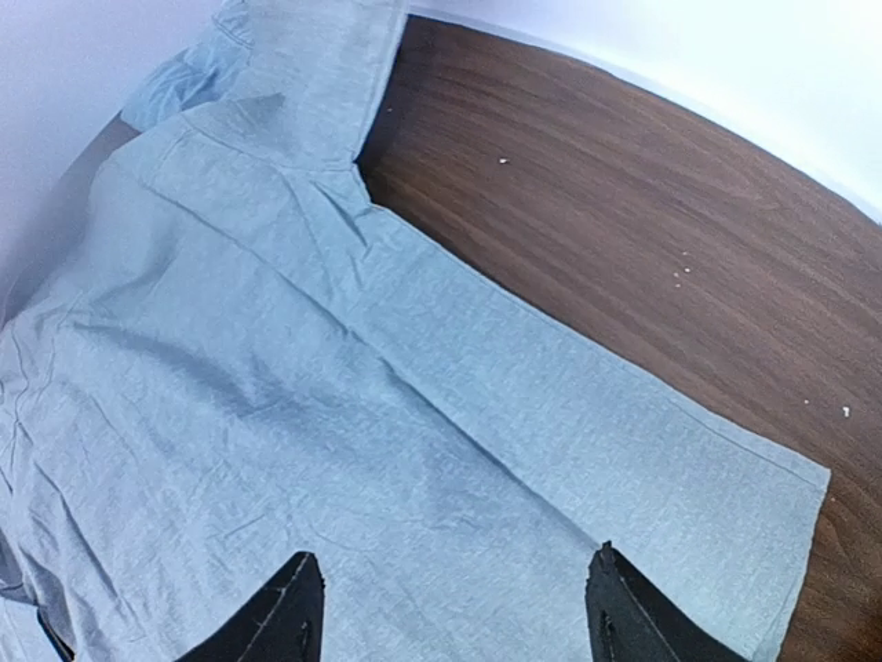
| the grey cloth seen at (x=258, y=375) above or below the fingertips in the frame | Above. |
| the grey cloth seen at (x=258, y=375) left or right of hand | Left. |
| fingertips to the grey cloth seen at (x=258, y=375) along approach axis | 177 millimeters. |
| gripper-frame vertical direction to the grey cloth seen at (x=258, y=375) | Down. |
